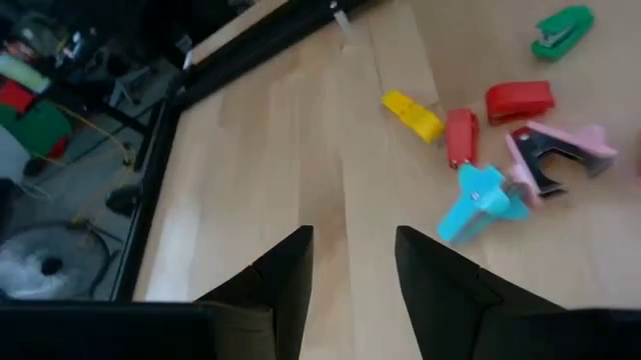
Suppose someone pokes the pink staple remover @ (537, 140) so it slides right in the picture; does it go away from the centre or toward the centre of the frame?

away from the centre

Would pulling the blue stapler remover @ (491, 198) to the right bring it closer to the centre of the photo?

no

